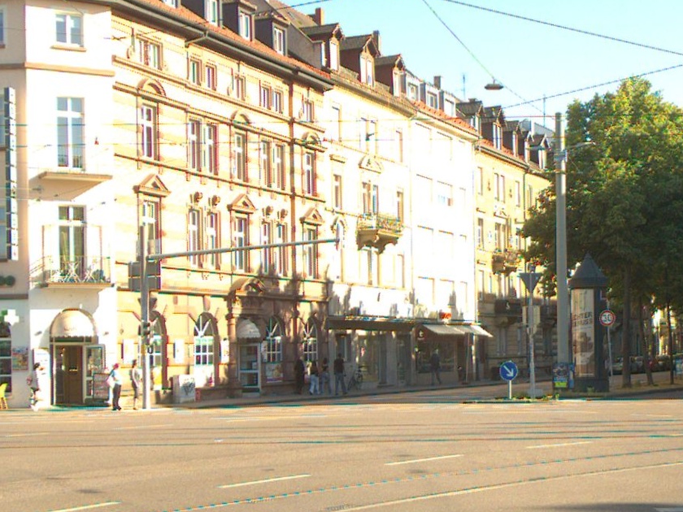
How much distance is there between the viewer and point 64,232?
48896 millimetres

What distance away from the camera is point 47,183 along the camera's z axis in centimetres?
4823

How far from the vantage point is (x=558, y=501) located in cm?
1210

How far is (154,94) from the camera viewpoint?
171 feet

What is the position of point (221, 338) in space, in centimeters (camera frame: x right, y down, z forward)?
(-508, 336, 5647)

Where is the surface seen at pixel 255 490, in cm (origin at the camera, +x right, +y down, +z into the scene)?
(-93, 243, 1424)

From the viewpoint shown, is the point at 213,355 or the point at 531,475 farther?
the point at 213,355

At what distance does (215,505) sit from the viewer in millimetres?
13010

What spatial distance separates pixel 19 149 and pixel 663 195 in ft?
85.8

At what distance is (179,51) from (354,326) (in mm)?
19306

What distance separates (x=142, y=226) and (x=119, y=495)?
37643mm

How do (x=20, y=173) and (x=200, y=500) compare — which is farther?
(x=20, y=173)

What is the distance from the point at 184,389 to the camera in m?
52.6

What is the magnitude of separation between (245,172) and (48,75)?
12.9m

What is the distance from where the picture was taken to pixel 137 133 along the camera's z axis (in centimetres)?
5125

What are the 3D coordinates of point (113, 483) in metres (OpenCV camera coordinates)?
(-2.63, 2.50, 15.29)

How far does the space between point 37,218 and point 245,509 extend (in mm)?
37056

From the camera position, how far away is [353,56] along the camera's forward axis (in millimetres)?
71113

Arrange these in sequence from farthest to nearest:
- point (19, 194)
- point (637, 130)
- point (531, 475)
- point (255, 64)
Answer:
point (255, 64) → point (637, 130) → point (19, 194) → point (531, 475)

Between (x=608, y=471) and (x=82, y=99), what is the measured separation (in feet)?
122

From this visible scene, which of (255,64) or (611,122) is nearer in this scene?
(611,122)

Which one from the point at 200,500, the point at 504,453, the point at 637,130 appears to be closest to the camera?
the point at 200,500

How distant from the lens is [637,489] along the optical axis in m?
13.0
